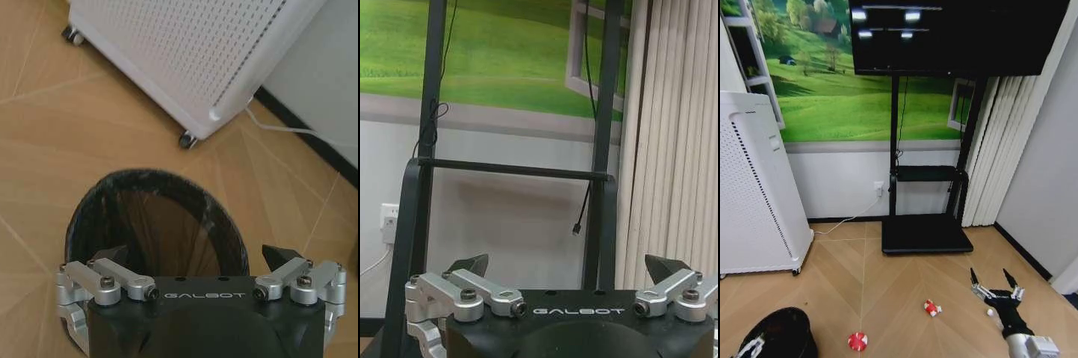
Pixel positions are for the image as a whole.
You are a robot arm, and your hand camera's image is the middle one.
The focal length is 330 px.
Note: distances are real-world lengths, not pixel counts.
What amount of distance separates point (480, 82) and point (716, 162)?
32.23 inches

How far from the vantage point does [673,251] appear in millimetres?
1045

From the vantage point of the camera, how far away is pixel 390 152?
106.9cm

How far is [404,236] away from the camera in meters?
0.822

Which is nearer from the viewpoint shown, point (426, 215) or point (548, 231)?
point (426, 215)

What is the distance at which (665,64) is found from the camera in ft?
3.396

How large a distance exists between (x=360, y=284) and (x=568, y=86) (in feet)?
3.095

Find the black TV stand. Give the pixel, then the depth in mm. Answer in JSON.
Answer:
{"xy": [508, 169], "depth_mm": 820}

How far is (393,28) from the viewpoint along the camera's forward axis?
105.6 centimetres

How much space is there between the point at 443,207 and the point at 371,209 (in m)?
0.222

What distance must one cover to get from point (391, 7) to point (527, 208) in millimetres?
768

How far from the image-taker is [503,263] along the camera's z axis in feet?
3.703

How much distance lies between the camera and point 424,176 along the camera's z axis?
3.159ft

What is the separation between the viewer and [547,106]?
3.704ft

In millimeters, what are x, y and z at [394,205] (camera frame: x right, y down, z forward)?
(-458, 83, 1068)

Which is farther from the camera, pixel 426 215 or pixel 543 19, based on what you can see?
pixel 543 19

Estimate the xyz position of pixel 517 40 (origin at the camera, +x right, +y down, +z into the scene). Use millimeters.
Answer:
(-71, -461, 1108)

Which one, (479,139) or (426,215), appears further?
(479,139)
